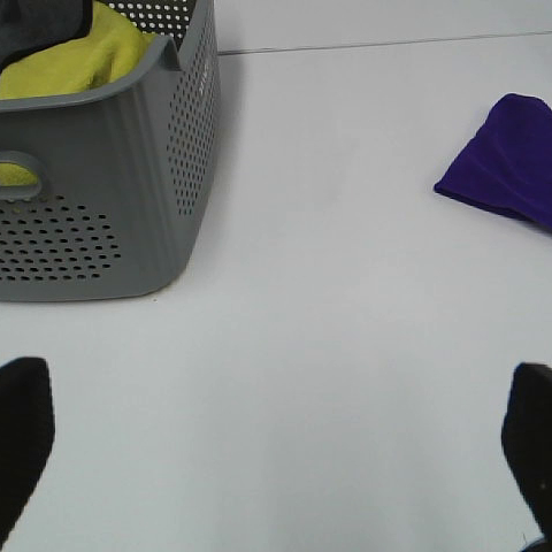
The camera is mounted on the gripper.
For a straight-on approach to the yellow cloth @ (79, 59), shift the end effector 0.149 meters to the left and 0.054 meters up.
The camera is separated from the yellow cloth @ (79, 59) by 0.432 meters.
